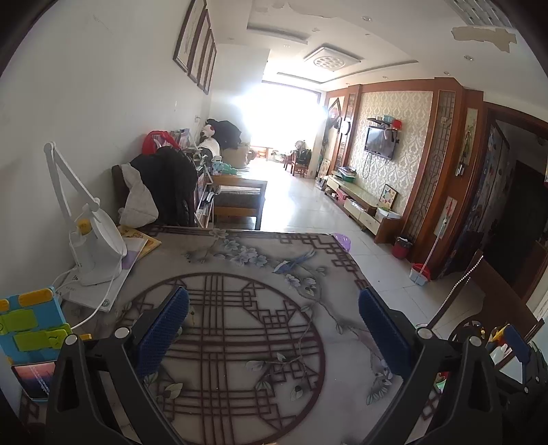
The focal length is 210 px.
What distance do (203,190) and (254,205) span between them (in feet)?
2.294

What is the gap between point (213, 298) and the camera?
45.6cm

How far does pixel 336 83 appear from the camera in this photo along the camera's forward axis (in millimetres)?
3600

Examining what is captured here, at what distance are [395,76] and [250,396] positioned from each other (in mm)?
3715

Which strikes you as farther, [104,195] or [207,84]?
[207,84]

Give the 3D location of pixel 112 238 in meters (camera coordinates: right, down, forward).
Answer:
(-0.424, 0.019, 0.434)

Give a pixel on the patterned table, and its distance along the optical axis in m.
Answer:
(239,260), 0.602 m

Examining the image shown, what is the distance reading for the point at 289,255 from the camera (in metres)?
0.667

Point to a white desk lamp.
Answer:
(92, 246)

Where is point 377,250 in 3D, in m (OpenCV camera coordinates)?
(1.281, 0.241, 2.378)

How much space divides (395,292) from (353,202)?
5.614 feet

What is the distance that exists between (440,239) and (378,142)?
5.991ft

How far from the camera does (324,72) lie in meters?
3.123

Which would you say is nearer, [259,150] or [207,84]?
[207,84]

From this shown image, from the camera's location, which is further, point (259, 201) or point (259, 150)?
point (259, 150)

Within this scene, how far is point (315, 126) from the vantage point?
469.4 centimetres

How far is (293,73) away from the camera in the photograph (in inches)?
141.30

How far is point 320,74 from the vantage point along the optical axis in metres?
3.321

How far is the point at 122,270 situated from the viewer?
0.441 meters
